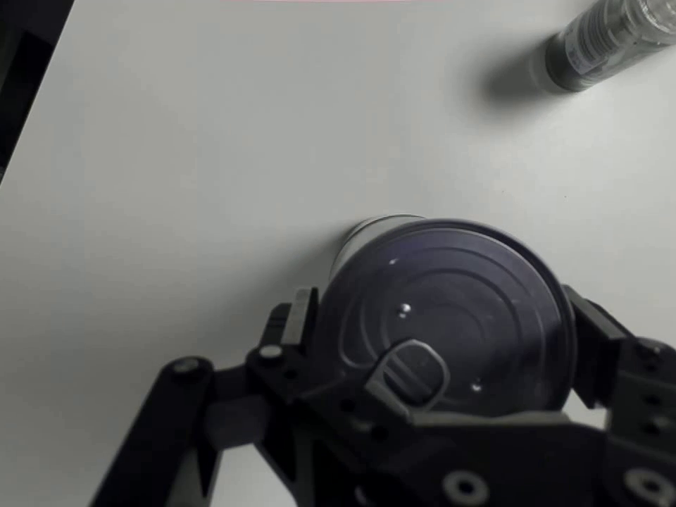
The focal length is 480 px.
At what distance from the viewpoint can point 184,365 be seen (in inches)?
4.38

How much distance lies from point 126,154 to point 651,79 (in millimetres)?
366

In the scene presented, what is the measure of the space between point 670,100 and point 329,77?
23.2 cm

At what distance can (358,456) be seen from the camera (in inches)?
3.10

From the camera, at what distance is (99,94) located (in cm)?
34.1

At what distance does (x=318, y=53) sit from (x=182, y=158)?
121mm

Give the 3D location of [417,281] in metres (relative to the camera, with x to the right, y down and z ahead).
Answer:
(0.024, 0.008, 0.147)

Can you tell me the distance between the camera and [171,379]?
0.354 feet

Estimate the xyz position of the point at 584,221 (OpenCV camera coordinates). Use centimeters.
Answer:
(17.2, -2.2, 33.7)

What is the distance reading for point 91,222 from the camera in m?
0.349

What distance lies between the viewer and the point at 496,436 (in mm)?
87

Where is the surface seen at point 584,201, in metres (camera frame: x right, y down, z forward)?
(0.171, -0.037, 0.336)

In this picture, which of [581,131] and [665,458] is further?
[581,131]

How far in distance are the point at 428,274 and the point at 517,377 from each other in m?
0.040

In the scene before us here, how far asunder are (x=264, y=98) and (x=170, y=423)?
282 millimetres

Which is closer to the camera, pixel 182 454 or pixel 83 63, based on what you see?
pixel 182 454

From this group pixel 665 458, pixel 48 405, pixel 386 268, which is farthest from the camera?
pixel 48 405

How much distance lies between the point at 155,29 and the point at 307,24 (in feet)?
0.347

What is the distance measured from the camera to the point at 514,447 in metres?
0.084

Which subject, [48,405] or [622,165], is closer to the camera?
[622,165]

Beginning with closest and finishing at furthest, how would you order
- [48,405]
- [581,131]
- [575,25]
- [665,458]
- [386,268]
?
[665,458], [386,268], [575,25], [581,131], [48,405]

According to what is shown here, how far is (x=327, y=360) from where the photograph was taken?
14.9cm

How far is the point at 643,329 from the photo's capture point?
34.3cm
